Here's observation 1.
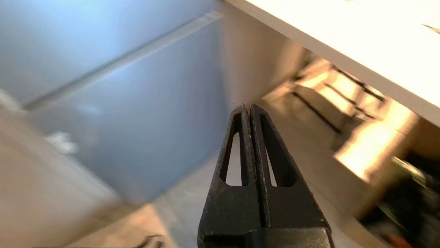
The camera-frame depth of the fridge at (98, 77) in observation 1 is 66 cm.
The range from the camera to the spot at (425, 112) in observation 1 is 45 cm.
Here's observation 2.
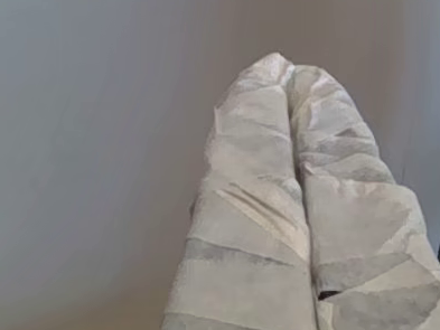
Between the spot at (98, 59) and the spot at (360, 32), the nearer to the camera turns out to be the spot at (98, 59).
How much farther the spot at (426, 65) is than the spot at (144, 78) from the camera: 12 cm.
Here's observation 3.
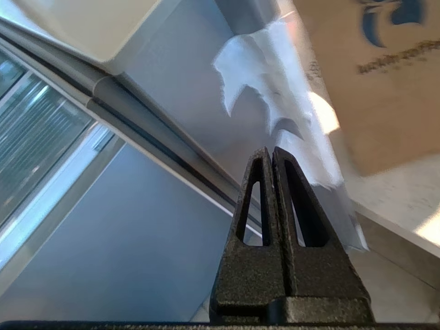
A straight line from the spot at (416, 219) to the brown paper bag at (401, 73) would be 16 cm long.
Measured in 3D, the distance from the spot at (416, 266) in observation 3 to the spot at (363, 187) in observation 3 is 77 cm.
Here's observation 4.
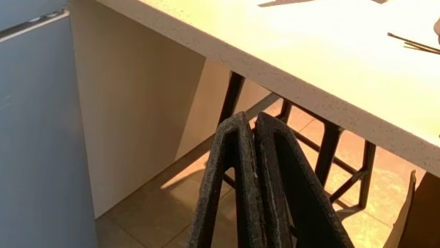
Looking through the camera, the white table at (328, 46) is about 66 cm away.
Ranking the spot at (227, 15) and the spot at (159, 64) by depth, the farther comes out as the spot at (159, 64).
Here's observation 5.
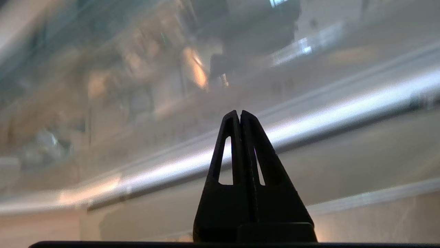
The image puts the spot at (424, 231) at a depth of 65 cm.
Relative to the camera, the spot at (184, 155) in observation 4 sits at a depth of 148 cm.
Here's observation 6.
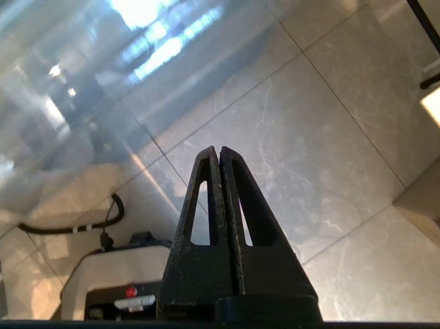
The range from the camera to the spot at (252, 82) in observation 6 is 95 cm.
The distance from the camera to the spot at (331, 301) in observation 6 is 109 cm.
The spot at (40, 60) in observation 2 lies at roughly 33 cm from the camera.
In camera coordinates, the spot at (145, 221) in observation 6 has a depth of 103 cm.
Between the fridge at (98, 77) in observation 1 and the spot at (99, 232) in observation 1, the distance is 86 cm.
